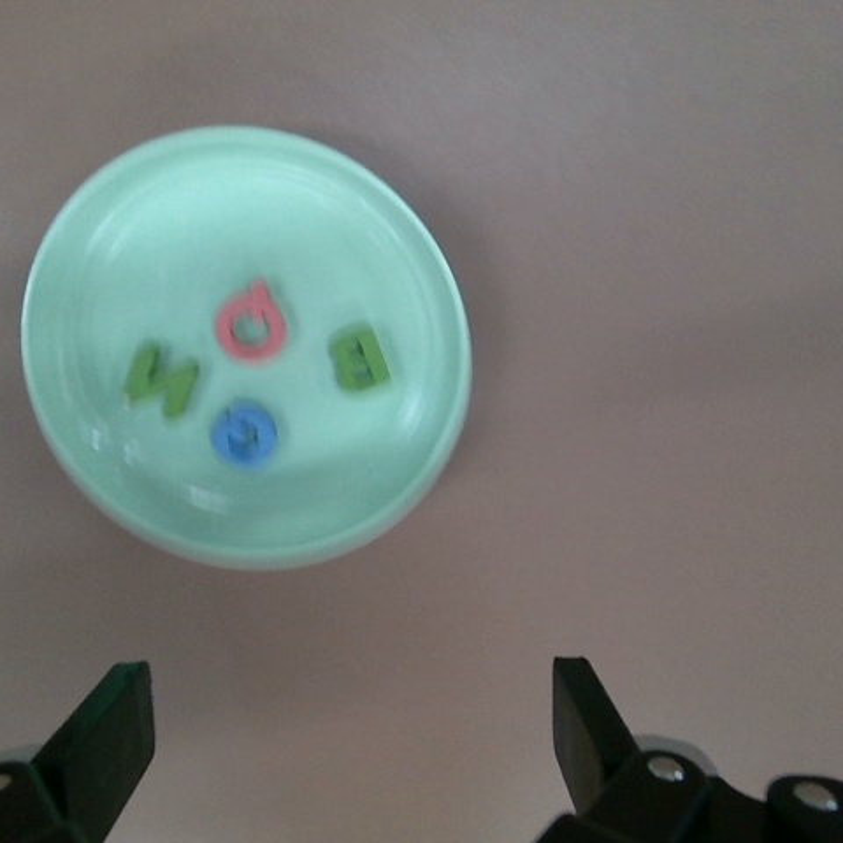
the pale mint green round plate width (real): 19.8 cm
